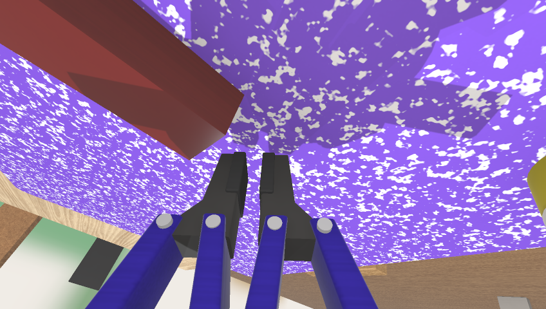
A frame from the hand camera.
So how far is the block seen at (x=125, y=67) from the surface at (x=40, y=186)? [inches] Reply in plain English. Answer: Between the block seen at (x=125, y=67) and the surface at (x=40, y=186), the distance is 11.5 inches.
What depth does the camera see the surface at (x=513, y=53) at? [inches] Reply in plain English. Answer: The z-distance from the camera to the surface at (x=513, y=53) is 2.5 inches.
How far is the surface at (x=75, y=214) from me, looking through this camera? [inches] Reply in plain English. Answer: From where the picture was taken, the surface at (x=75, y=214) is about 13.3 inches away.
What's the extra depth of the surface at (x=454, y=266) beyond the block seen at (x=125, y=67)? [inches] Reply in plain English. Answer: Along the viewing axis, the surface at (x=454, y=266) lies beyond the block seen at (x=125, y=67) by 69.1 inches.
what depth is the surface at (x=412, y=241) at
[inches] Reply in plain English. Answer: The camera is separated from the surface at (x=412, y=241) by 6.3 inches.
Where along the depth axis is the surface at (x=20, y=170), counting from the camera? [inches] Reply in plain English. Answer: Seen from the camera, the surface at (x=20, y=170) lies at a depth of 9.4 inches.
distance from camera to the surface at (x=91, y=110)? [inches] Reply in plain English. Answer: The camera sees the surface at (x=91, y=110) at a depth of 5.1 inches.
